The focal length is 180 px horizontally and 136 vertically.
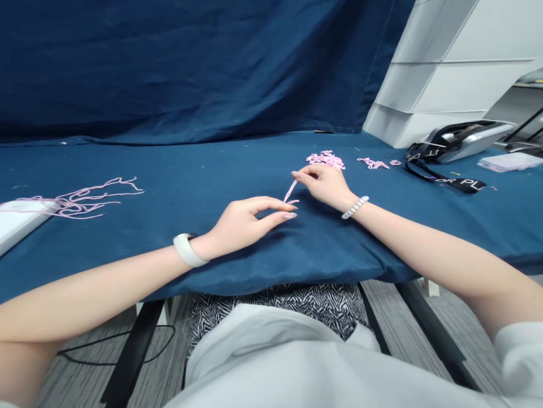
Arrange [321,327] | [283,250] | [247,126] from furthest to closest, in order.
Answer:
1. [247,126]
2. [321,327]
3. [283,250]

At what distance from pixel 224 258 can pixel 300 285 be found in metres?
0.255

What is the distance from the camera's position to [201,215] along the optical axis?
1.060ft

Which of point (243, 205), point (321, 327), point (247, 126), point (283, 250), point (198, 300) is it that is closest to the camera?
point (243, 205)

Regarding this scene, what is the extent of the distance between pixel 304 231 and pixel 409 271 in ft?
0.541

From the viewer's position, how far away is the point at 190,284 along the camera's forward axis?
0.229 m

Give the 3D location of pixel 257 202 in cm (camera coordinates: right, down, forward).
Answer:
(-1.7, -0.2, 22.4)

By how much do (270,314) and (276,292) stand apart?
0.184ft

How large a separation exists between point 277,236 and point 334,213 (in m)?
0.118

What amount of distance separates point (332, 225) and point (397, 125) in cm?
51.5

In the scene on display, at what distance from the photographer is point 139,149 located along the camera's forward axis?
0.601 meters

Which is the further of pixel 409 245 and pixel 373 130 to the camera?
pixel 373 130

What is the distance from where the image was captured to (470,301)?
0.637 ft

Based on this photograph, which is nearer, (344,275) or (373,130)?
(344,275)

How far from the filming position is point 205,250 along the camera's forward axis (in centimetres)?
21.4

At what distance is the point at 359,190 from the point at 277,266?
0.286 m

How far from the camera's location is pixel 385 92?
1.779ft

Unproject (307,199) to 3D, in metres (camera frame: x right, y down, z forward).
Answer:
(0.071, -0.011, 0.345)

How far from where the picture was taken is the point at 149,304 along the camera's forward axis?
309 mm

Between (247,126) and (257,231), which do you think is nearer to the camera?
(257,231)

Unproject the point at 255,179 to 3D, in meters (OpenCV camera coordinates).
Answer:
(-0.036, -0.076, 0.421)

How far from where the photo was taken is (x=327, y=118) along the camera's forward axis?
0.652 metres

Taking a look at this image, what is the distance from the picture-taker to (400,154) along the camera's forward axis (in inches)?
20.25
